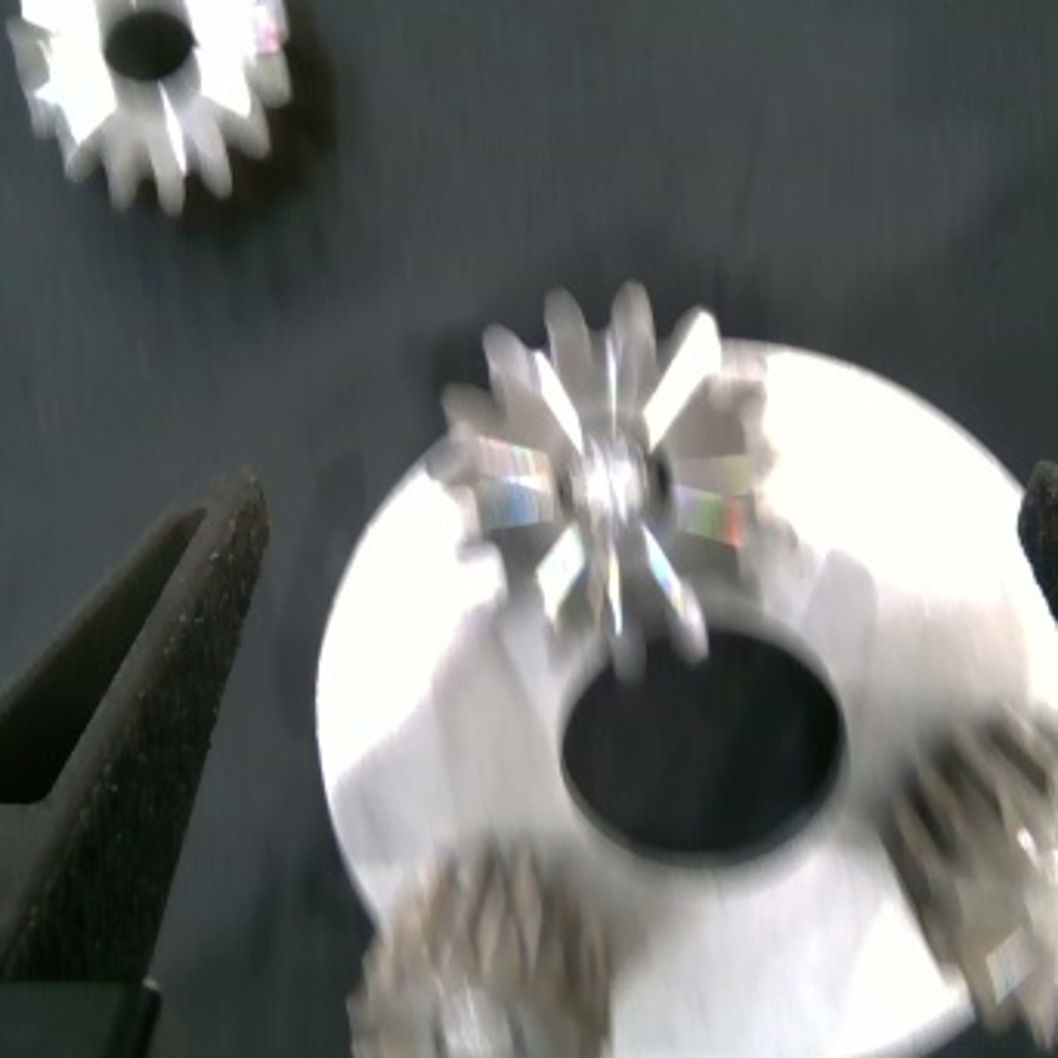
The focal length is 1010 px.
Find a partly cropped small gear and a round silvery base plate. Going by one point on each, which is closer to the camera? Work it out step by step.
Partly cropped small gear: at (487, 991), depth ≈ 15.9 cm
Round silvery base plate: at (774, 969), depth ≈ 18.2 cm
Depths: 15.9 < 18.2
Closer: partly cropped small gear
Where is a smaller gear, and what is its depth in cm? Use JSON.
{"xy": [1037, 883], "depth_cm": 15.0}
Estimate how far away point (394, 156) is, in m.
0.172
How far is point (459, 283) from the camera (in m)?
0.175
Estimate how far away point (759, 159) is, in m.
0.167
